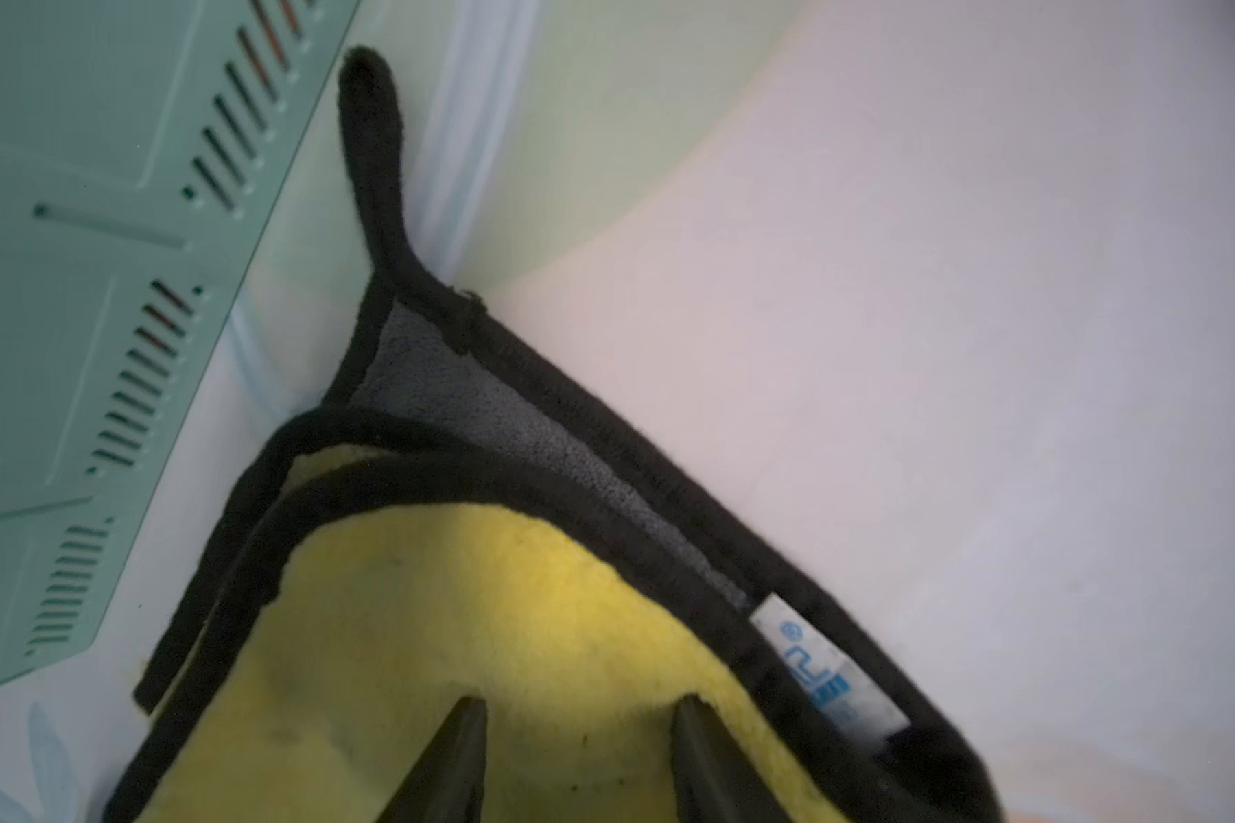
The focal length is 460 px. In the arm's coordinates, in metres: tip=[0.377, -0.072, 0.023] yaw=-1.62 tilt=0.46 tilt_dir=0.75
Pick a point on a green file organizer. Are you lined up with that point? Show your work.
Green file organizer: at (42, 321)
Where the gripper would land: (582, 692)
Offset right in the picture ≈ -0.103 m
Offset up in the picture ≈ 0.072 m
Picture right, in the arm's axes = (cos(yaw), sin(yaw)) = (cos(-1.62), sin(-1.62)) = (-0.049, -0.999)
Picture up, in the arm's axes = (-sin(yaw), cos(yaw)) = (0.999, -0.049)
Move = offset right · picture right + offset up · picture up = -0.103 · (-0.049, -0.999) + 0.072 · (0.999, -0.049) = (0.077, 0.099) m
Target = tip + move = (0.377, -0.072) + (0.077, 0.099) = (0.454, 0.027) m
Distance to move = √(0.077² + 0.099²) = 0.125 m
Lined up (within 0.02 m)? 0.125 ≥ 0.02, so no
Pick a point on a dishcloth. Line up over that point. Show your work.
Dishcloth: at (434, 626)
Where the gripper would land: (582, 692)
Offset right in the picture ≈ -0.030 m
Offset up in the picture ≈ 0.014 m
Picture right, in the arm's axes = (cos(yaw), sin(yaw)) = (cos(-1.62), sin(-1.62)) = (-0.049, -0.999)
Picture up, in the arm's axes = (-sin(yaw), cos(yaw)) = (0.999, -0.049)
Move = offset right · picture right + offset up · picture up = -0.030 · (-0.049, -0.999) + 0.014 · (0.999, -0.049) = (0.015, 0.029) m
Target = tip + move = (0.377, -0.072) + (0.015, 0.029) = (0.392, -0.043) m
Distance to move = √(0.015² + 0.029²) = 0.033 m
Lined up already (within 0.02 m)? 0.033 ≥ 0.02, so no
